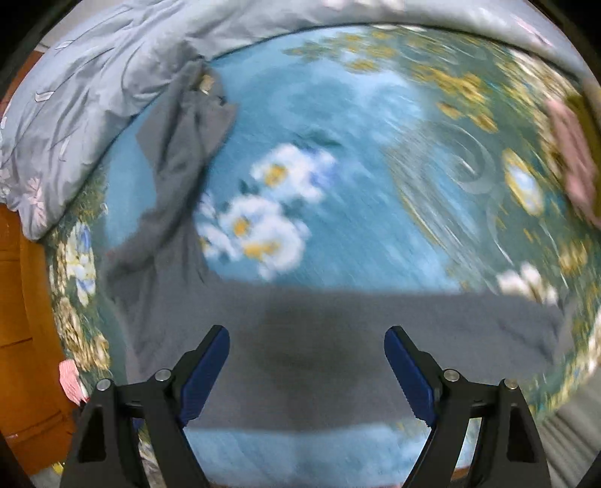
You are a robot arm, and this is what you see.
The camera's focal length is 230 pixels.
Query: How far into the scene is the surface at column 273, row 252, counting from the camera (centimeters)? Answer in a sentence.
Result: The surface at column 273, row 252 is at a depth of 24.2 centimeters.
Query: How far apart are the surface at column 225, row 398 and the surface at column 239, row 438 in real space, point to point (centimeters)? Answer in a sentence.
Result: The distance from the surface at column 225, row 398 to the surface at column 239, row 438 is 9.5 centimeters.
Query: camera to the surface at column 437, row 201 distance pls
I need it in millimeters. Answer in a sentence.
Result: In camera coordinates, the surface at column 437, row 201 has a depth of 211 millimeters.
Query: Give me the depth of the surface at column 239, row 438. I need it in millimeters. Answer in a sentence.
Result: From the lens, the surface at column 239, row 438 is about 277 millimeters away.
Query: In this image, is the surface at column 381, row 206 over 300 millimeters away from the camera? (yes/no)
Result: No
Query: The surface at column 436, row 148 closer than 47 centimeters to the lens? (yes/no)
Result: Yes
